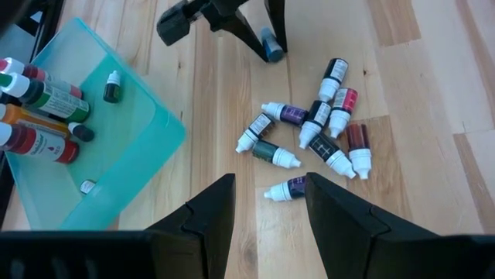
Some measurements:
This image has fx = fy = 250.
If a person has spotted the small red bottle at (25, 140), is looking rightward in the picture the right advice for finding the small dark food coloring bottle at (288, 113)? yes
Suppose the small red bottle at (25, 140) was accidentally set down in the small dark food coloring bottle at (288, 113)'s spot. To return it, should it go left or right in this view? left
